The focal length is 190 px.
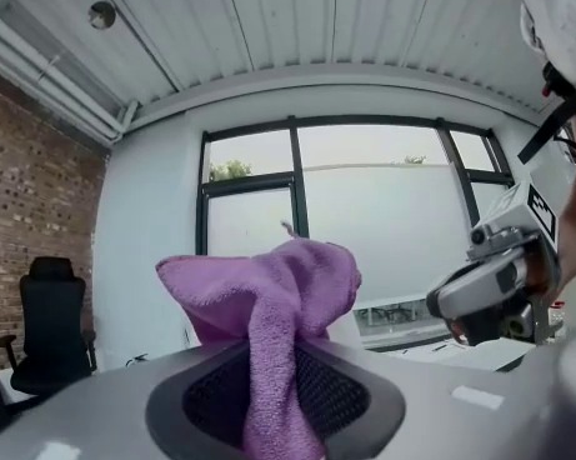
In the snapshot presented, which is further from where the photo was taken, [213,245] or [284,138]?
[284,138]

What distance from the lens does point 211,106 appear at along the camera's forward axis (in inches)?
61.51

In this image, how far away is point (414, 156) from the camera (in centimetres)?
166.6

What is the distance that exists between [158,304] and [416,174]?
2514 mm

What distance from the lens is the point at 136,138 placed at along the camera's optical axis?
158.2 cm

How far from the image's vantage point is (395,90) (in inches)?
58.17

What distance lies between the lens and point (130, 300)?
1184mm

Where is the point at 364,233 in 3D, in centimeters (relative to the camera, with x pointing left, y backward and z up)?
(-63.3, -152.6, -2.1)

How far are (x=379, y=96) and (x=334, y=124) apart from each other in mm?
515

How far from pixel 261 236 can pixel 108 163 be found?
197.6cm

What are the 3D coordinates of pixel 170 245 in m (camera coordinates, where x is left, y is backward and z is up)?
(0.893, -1.272, -0.110)

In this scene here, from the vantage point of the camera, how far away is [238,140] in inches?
72.24

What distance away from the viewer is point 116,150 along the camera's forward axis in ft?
5.175

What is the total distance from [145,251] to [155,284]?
0.290 meters

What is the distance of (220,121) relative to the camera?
171.5 cm

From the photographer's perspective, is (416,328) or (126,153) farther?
(126,153)

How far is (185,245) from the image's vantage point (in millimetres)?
1351

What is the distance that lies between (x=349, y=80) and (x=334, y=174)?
2.918 ft

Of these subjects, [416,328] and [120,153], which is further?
[120,153]

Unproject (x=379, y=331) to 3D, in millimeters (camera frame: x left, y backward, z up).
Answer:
(-773, -1372, -828)

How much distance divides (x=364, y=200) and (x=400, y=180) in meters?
0.434
